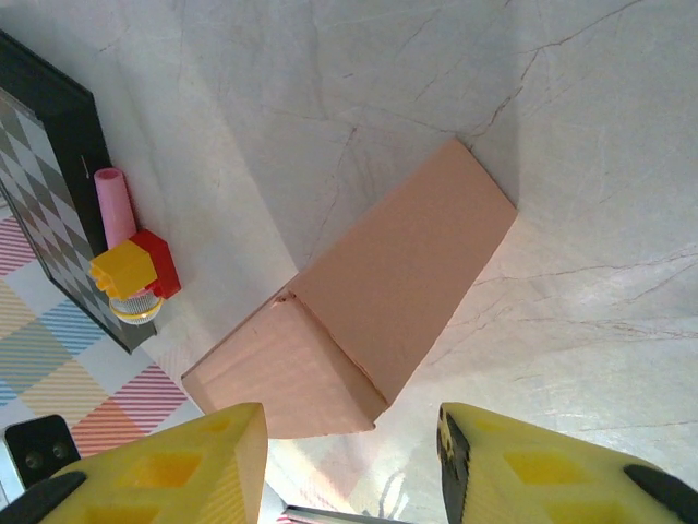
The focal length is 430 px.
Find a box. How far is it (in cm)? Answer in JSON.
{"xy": [328, 354], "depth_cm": 10.8}
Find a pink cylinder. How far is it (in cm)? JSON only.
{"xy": [115, 206], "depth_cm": 37.0}
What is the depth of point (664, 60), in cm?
11.8
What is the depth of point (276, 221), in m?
0.270
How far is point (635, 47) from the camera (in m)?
0.120
